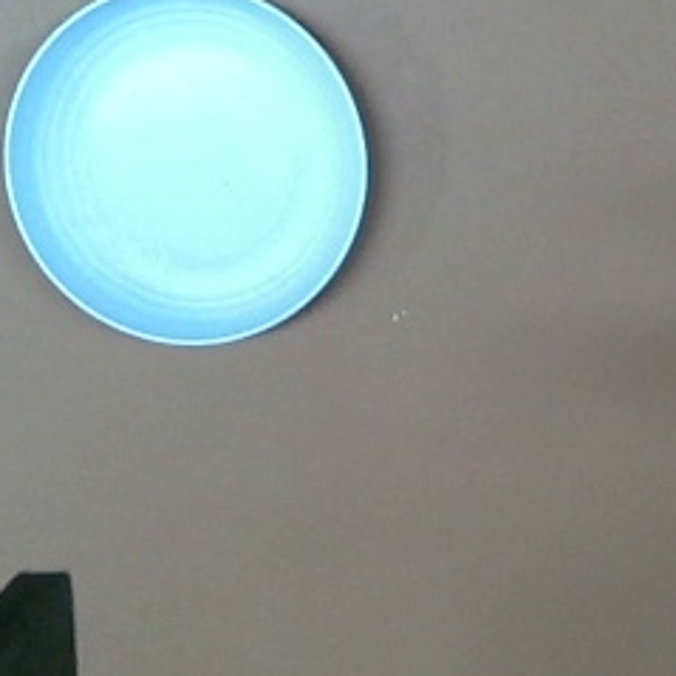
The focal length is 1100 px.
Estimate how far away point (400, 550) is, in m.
0.655
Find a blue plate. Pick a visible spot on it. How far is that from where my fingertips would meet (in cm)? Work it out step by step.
Where the fingertips would meet: pixel (398, 644), depth ≈ 16.4 cm
Blue plate: pixel (185, 131), depth ≈ 61.2 cm
Ahead = object depth - fingertip depth = 61.2 - 16.4 = 44.8 cm
Right of the fingertips ≈ -14.7 cm
Down from the fingertips ≈ -11.7 cm
Distance = √(ahead² + right² + down²) = √(44.8² + (-14.7)² + (-11.7)²) = 48.6 cm
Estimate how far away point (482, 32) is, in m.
0.606
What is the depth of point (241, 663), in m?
0.668
